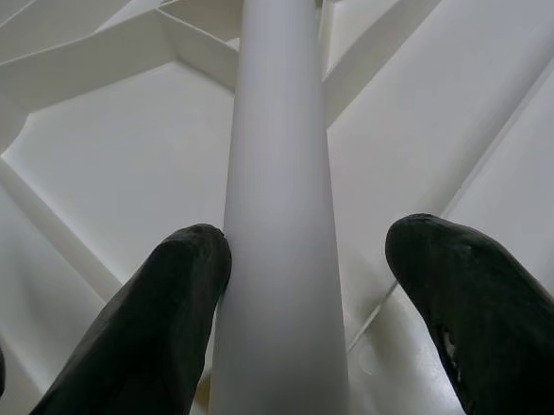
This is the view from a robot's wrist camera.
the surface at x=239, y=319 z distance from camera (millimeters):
94
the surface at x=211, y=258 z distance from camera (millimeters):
86
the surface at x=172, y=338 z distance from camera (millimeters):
63
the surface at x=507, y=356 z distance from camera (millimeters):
60
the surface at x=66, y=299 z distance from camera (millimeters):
161
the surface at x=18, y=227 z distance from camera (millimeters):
181
